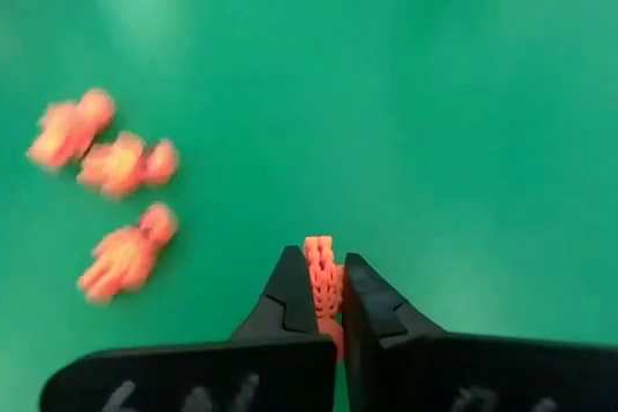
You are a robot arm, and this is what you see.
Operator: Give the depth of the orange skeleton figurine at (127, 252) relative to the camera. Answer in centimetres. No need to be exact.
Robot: Roughly 13 centimetres.
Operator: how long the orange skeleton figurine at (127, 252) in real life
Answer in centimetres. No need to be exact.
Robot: Roughly 4 centimetres.
